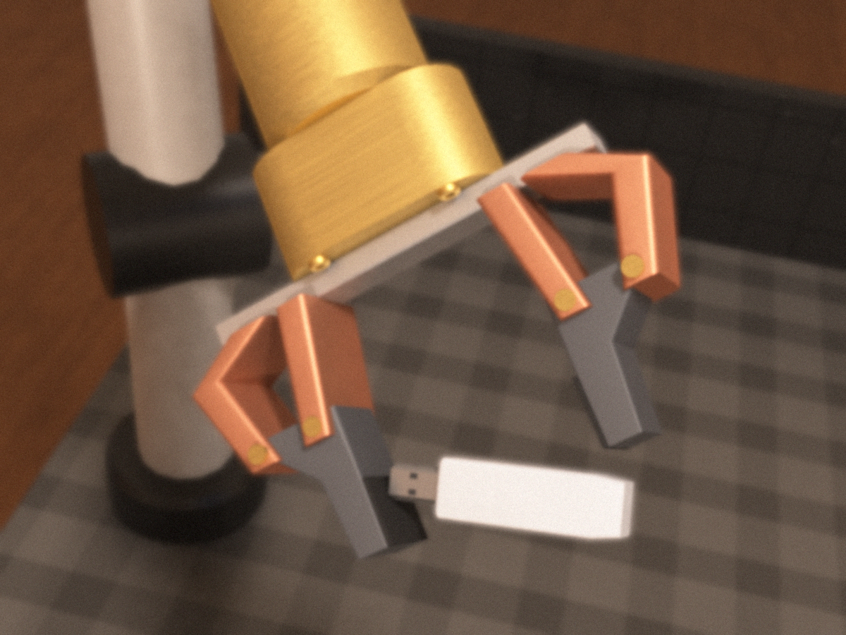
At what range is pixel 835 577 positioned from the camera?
644mm

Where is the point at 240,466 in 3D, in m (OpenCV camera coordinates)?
(-0.097, 0.079, 0.620)

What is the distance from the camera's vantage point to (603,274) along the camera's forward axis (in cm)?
23.6

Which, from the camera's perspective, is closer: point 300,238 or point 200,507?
point 300,238

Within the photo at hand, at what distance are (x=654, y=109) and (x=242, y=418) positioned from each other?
62.3 centimetres

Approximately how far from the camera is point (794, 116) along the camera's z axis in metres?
0.81

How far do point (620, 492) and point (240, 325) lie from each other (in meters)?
0.10

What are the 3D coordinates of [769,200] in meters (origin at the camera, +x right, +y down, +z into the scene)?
(0.252, -0.085, 0.850)

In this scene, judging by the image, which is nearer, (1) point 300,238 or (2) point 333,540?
(1) point 300,238

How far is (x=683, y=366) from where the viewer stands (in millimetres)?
770

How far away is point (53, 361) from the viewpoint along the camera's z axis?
1622mm

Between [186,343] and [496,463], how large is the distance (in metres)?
0.33

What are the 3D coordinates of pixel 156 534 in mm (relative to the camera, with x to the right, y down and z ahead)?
(-140, 114, 612)

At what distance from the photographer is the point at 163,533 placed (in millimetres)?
611

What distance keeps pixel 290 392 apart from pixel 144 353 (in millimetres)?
168

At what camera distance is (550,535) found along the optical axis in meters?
0.65

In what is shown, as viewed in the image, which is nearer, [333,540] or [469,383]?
[333,540]

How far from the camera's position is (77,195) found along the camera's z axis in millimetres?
1932

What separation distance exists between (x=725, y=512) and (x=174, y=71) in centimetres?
39.8

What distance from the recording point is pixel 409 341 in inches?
30.10

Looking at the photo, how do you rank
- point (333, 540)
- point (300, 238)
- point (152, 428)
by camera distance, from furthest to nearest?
point (333, 540)
point (152, 428)
point (300, 238)

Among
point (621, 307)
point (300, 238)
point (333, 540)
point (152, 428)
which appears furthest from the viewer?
point (333, 540)

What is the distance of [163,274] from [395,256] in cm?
27.5
